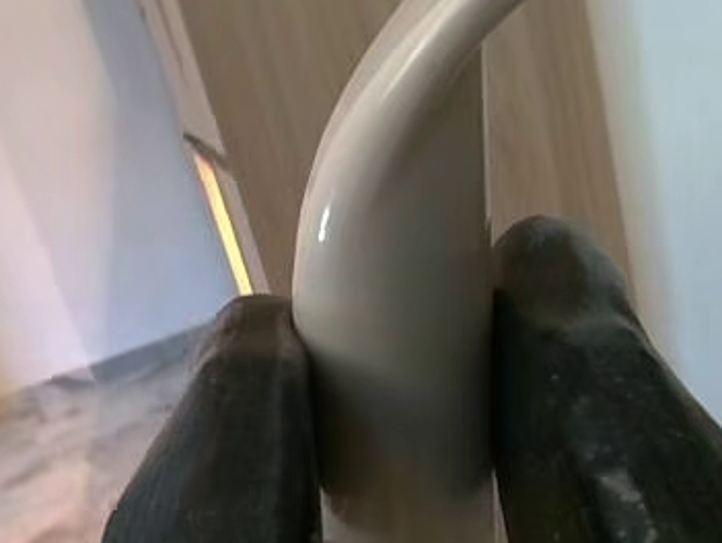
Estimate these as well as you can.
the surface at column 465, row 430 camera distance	0.084 m
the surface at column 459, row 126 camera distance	0.073 m
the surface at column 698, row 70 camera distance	0.841 m
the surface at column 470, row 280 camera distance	0.080 m
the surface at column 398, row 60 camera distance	0.070 m
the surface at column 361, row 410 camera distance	0.083 m
